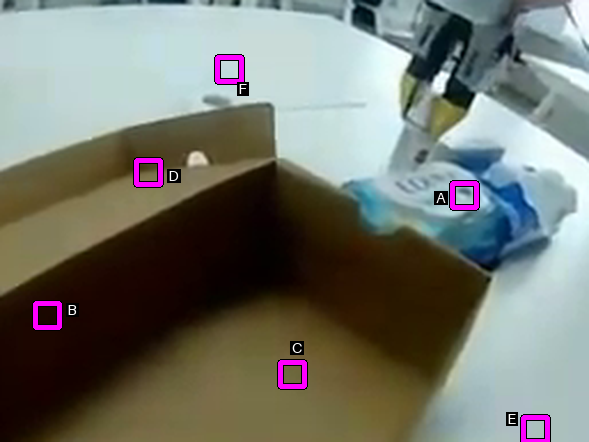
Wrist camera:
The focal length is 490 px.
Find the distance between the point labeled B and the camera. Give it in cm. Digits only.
19.0

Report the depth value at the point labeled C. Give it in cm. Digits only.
27.8

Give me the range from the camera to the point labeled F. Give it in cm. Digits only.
71.3

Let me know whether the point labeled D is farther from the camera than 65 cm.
No.

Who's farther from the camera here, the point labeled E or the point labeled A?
point labeled A

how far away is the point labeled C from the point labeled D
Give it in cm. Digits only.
19.2

